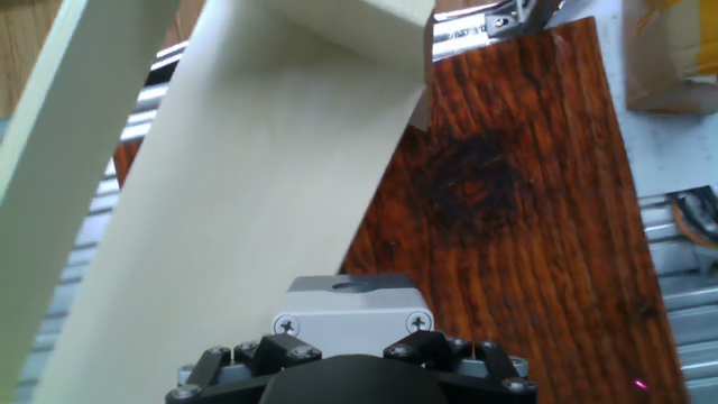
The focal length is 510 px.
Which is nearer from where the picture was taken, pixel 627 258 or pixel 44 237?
pixel 44 237

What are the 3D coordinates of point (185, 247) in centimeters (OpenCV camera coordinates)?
(-12.7, 3.6, 36.6)

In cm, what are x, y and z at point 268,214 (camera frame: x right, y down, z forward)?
(-6.6, 1.2, 35.7)

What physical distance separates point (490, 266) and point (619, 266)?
0.464 feet

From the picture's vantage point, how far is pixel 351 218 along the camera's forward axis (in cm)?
34.9

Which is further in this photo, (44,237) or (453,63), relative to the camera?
(453,63)

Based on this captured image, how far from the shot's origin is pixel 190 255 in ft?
1.199

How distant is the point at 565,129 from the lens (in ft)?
1.901

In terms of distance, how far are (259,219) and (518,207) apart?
343 millimetres

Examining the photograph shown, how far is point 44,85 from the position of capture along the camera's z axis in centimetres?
24.9

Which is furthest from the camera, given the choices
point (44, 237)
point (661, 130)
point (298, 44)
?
point (661, 130)

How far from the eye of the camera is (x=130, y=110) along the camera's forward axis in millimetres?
323

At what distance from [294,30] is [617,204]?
0.420m

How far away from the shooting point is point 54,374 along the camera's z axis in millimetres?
378

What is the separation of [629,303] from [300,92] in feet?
1.485

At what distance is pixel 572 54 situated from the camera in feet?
1.891

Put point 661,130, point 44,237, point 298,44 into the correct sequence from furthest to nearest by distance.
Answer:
point 661,130 → point 298,44 → point 44,237

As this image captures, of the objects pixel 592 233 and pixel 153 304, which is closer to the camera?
pixel 153 304

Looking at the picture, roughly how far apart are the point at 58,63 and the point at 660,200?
580mm

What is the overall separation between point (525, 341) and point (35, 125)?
0.528 m

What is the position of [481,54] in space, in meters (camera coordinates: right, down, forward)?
(0.139, -0.166, 0.591)

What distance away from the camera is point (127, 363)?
37.3cm

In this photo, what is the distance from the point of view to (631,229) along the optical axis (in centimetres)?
57.2
